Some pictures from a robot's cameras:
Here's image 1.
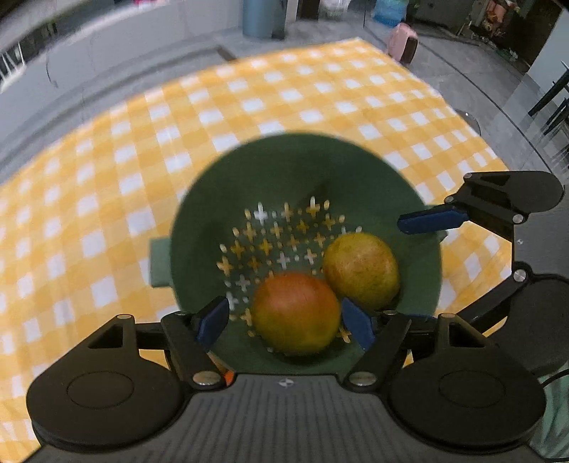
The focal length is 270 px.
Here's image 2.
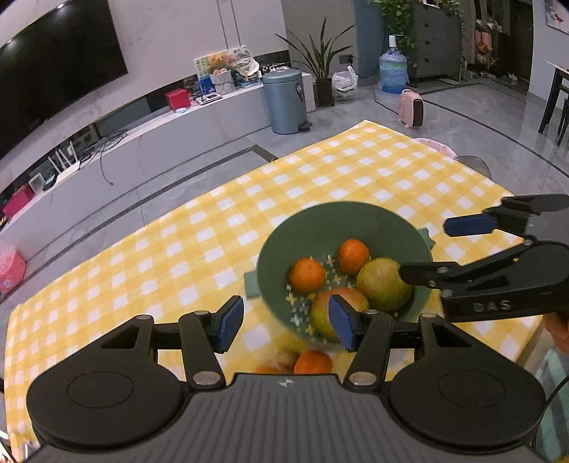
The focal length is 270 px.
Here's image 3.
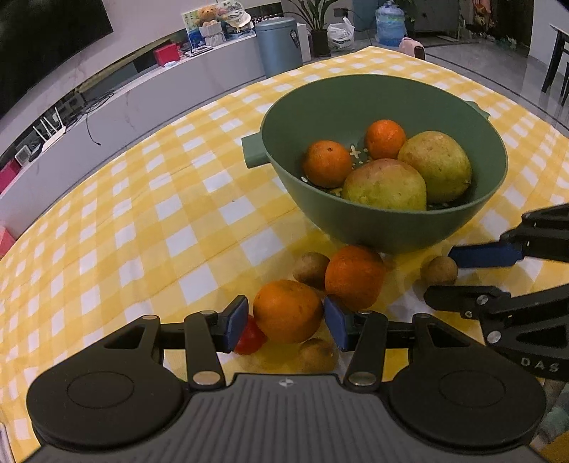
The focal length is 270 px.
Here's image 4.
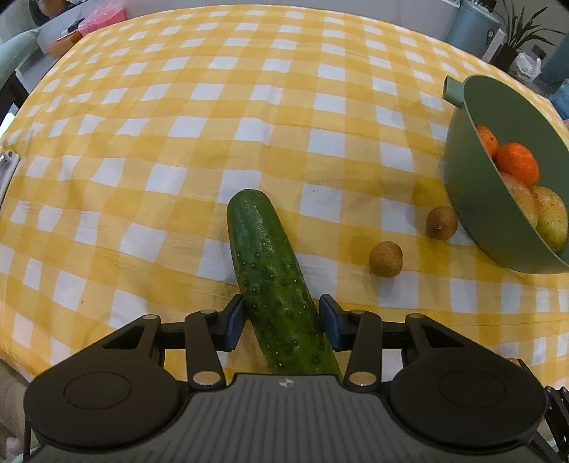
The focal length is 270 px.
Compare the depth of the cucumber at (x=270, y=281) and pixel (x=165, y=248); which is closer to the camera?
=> Looking at the cucumber at (x=270, y=281) and pixel (x=165, y=248), what sits nearer the lens is the cucumber at (x=270, y=281).
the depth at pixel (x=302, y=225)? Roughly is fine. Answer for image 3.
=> Pixel (x=302, y=225) sits 23 centimetres from the camera.
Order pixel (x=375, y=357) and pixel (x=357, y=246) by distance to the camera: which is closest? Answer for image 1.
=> Of pixel (x=375, y=357) and pixel (x=357, y=246), the camera is closer to pixel (x=375, y=357).
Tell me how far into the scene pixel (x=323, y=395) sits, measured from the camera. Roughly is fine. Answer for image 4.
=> From the lens, pixel (x=323, y=395) is about 6 centimetres away.
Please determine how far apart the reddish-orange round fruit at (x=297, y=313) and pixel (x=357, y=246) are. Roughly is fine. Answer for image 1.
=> The distance from the reddish-orange round fruit at (x=297, y=313) to pixel (x=357, y=246) is 7 centimetres.
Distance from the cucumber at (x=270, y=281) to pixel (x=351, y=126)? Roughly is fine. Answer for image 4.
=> A straight line from pixel (x=351, y=126) to the cucumber at (x=270, y=281) would be 17 centimetres long.
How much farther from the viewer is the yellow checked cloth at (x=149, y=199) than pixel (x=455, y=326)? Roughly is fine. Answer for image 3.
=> The distance from the camera to the yellow checked cloth at (x=149, y=199) exceeds that to pixel (x=455, y=326) by 14 centimetres.
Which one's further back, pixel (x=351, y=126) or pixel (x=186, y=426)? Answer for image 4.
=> Of pixel (x=351, y=126) and pixel (x=186, y=426), the one sitting further away is pixel (x=351, y=126).
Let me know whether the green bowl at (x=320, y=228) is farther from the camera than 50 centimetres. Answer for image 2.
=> No.
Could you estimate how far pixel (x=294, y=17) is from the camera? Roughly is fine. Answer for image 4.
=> The camera depth at pixel (x=294, y=17) is 31 centimetres.
